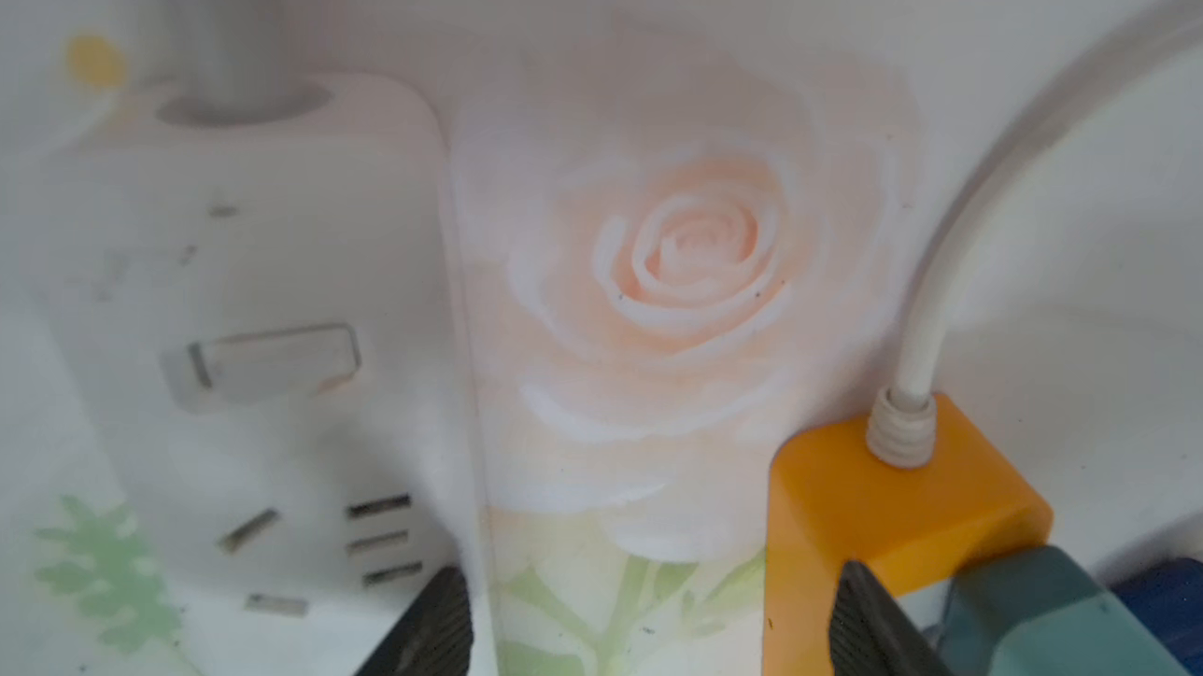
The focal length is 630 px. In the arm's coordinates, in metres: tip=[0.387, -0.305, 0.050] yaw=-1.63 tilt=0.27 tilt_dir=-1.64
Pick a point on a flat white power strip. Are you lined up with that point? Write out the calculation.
Flat white power strip: at (247, 287)
Spot straight below the gripper: (609, 432)
Offset right in the picture ≈ -0.045 m
Offset up in the picture ≈ 0.052 m
Picture right, in the arm's axes = (cos(yaw), sin(yaw)) = (cos(-1.63), sin(-1.63)) = (-0.059, -0.998)
Picture up, in the arm's axes = (-sin(yaw), cos(yaw)) = (0.998, -0.059)
Move = offset right * picture right + offset up * picture up = -0.045 * (-0.059, -0.998) + 0.052 * (0.998, -0.059) = (0.055, 0.042) m
New position = tip + move = (0.387, -0.305) + (0.055, 0.042) = (0.442, -0.263) m
Length of the move = sqrt(0.055^2 + 0.042^2) = 0.069 m
Lined up (within 0.02 m)? 0.069 >= 0.02, so no
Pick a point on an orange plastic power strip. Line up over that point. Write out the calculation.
Orange plastic power strip: at (897, 495)
Spot straight below the gripper: (609, 432)
Offset right in the picture ≈ 0.057 m
Offset up in the picture ≈ -0.015 m
Picture right, in the arm's axes = (cos(yaw), sin(yaw)) = (cos(-1.63), sin(-1.63)) = (-0.059, -0.998)
Picture up, in the arm's axes = (-sin(yaw), cos(yaw)) = (0.998, -0.059)
Move = offset right * picture right + offset up * picture up = 0.057 * (-0.059, -0.998) + (-0.015) * (0.998, -0.059) = (-0.018, -0.056) m
New position = tip + move = (0.387, -0.305) + (-0.018, -0.056) = (0.369, -0.361) m
Length of the move = sqrt((-0.018)^2 + (-0.056)^2) = 0.059 m
Lined up before the move (within 0.02 m)? 0.059 >= 0.02, so no
